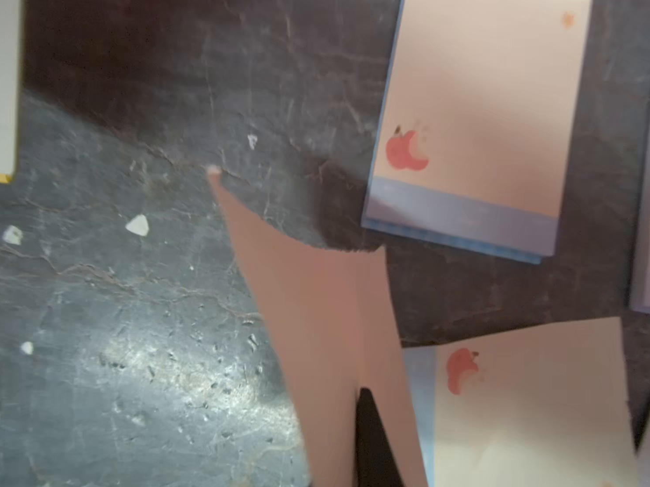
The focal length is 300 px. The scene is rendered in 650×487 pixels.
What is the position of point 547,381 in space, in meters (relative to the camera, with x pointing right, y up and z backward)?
(0.111, -0.064, -0.137)

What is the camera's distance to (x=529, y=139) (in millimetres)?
130

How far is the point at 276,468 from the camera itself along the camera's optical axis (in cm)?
13.6

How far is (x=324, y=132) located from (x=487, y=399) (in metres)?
0.141

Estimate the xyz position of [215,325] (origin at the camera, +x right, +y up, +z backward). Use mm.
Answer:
(-47, -33, -135)

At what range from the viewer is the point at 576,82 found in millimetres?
131

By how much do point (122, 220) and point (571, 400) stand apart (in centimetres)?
22.5

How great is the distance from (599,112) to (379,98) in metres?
0.117

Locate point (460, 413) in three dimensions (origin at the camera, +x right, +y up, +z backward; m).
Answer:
(0.064, -0.075, -0.135)

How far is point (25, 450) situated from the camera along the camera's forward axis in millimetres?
133

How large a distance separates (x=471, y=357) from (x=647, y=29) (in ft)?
0.619

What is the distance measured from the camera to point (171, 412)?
135mm

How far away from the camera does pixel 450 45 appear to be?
13.0 cm

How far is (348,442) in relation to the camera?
0.237 feet

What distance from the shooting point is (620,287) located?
14.1 cm

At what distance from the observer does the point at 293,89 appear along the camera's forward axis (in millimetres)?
137

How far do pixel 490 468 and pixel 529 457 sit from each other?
2.0 centimetres

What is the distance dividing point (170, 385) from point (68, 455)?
0.154 ft
